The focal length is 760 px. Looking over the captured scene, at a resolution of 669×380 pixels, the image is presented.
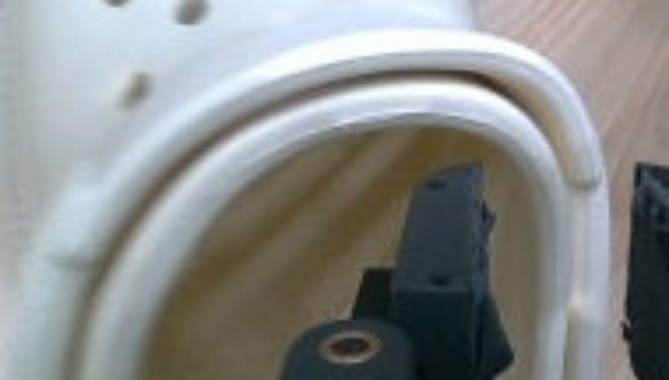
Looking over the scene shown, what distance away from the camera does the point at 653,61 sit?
0.761ft

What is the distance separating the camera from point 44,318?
127 mm

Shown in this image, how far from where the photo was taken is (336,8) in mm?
138

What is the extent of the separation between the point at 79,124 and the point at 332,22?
0.154 ft

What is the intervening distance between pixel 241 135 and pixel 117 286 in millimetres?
32

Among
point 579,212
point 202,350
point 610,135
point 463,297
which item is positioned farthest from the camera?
point 610,135

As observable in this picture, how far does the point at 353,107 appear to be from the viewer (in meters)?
0.124

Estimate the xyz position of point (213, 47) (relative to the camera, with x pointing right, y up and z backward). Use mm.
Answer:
(-20, 24, -136)

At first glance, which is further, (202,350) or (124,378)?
(202,350)

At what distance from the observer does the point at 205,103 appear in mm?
125

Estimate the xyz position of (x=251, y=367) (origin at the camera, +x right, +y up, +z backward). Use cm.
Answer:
(-1.9, -4.2, -18.5)

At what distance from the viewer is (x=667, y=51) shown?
23.5cm

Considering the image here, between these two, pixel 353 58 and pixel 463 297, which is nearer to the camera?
pixel 463 297

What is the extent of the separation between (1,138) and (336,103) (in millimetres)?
100

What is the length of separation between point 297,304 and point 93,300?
0.226ft

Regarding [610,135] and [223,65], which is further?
[610,135]

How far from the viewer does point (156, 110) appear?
13.0 centimetres

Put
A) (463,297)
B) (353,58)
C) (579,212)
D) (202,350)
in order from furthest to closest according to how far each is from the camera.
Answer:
(202,350), (579,212), (353,58), (463,297)

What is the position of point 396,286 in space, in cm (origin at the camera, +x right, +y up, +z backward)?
(0.6, -1.0, -7.7)

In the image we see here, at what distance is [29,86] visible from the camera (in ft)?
0.495

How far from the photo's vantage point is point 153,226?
5.09 inches

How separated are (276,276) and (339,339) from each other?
0.384 feet

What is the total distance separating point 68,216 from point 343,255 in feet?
0.255
